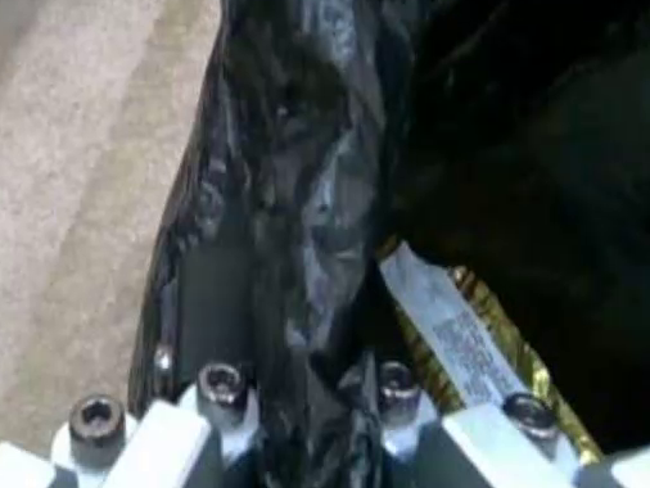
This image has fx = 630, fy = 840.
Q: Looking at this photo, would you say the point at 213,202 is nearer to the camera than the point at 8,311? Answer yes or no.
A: yes
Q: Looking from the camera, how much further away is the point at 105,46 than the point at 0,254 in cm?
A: 17.7 cm.
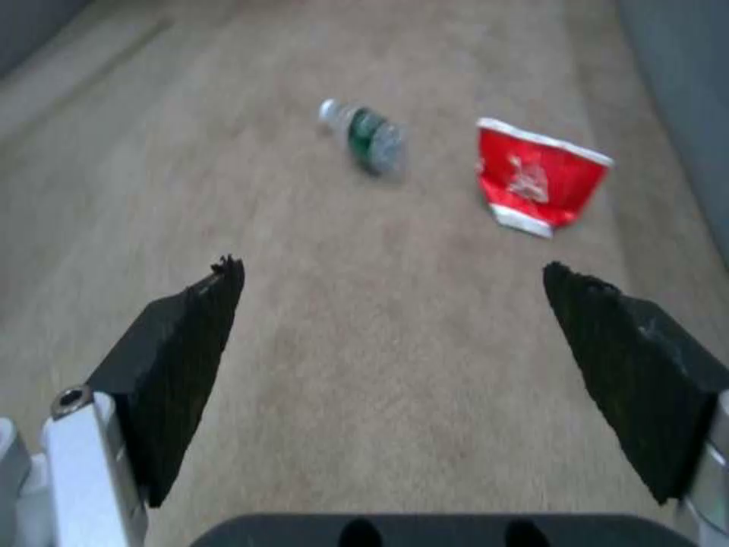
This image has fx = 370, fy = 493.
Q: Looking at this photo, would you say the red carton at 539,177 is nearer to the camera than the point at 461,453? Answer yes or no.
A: no
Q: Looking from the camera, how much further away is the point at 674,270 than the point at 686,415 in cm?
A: 39.0 cm.
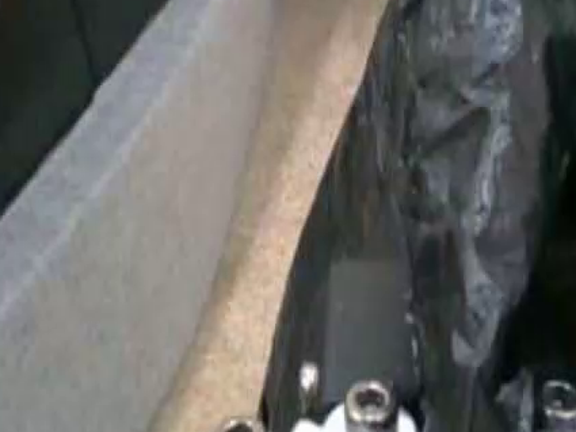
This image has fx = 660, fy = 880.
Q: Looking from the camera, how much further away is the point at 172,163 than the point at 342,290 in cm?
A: 40.4 cm.
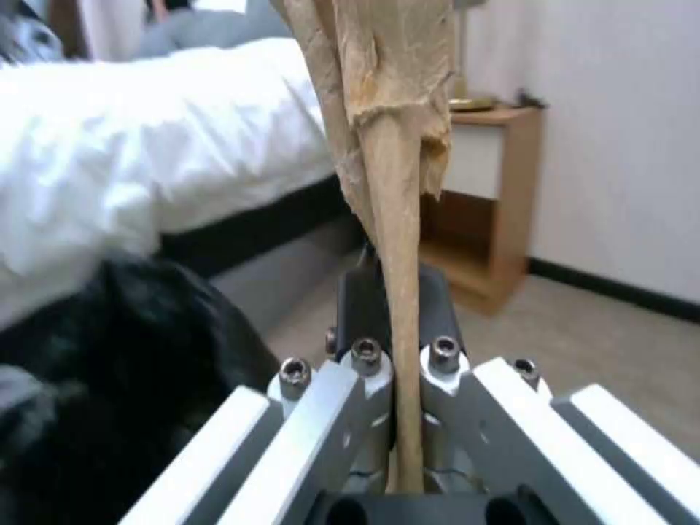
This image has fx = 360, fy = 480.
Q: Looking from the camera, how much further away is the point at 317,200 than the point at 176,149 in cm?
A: 45.5 cm.
